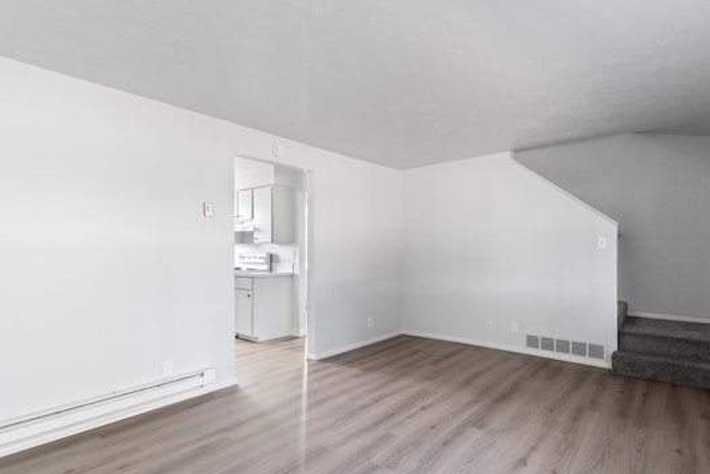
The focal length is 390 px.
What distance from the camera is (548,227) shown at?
449 cm

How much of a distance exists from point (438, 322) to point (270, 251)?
279 cm

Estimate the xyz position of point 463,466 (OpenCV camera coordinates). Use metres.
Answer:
(0.64, 1.36, 2.23)

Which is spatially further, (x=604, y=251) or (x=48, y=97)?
(x=604, y=251)

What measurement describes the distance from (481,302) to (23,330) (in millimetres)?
4495

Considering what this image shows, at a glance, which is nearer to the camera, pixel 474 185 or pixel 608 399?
pixel 608 399

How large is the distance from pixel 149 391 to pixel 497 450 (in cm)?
256

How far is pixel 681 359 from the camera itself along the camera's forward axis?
3.68 meters

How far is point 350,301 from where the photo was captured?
4.93 metres

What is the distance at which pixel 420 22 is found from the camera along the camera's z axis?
2.04 meters

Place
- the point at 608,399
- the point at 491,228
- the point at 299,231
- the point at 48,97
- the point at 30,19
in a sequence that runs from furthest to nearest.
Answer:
the point at 299,231 > the point at 491,228 > the point at 608,399 > the point at 48,97 > the point at 30,19

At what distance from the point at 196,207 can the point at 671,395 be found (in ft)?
14.5

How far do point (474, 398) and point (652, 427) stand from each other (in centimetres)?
125

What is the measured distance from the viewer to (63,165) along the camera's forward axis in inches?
107

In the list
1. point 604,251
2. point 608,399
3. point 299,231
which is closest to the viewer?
point 608,399

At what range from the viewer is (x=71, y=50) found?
7.84 ft

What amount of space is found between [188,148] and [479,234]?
3.53 meters

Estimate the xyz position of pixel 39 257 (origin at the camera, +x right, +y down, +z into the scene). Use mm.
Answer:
(-2048, 136, 2584)

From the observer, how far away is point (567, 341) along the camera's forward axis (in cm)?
431

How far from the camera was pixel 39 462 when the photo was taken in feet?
7.62

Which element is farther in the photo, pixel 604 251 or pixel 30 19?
pixel 604 251

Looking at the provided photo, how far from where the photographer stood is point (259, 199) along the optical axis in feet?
19.5

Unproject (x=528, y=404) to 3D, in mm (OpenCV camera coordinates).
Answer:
(1426, 1382, 3099)
